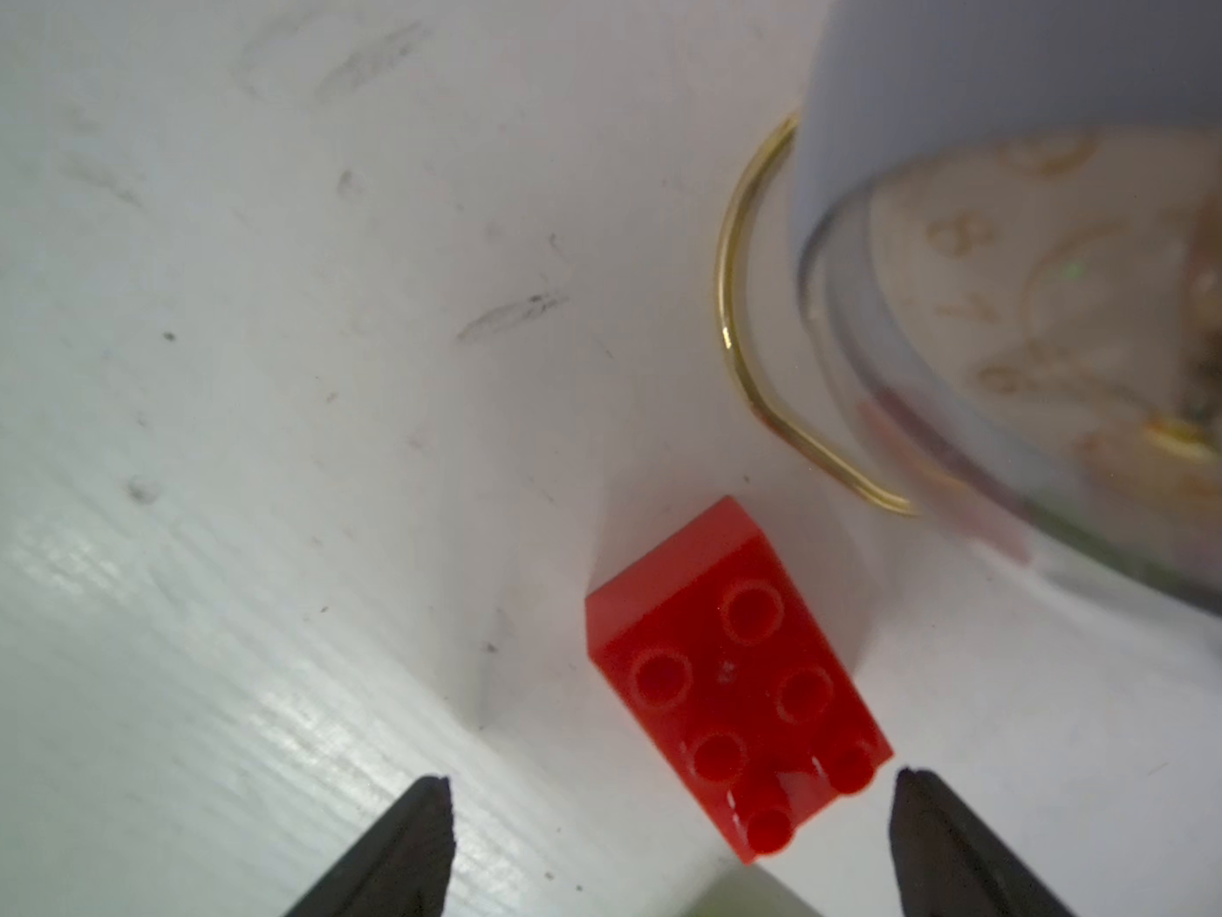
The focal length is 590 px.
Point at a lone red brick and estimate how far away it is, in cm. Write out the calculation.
Location: (733, 673)
Edges: (654, 745), (817, 624)
Span in the image = √((817 − 654)² + (745 − 624)²) = 203 px
Physical span ≈ 3.1 cm
Depth = focal length × physical span / span in the image = 590 × 3.1 / 203 = 9.0 cm
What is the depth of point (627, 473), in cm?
10.3
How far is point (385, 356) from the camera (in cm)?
9.2
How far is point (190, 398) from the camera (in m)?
0.089
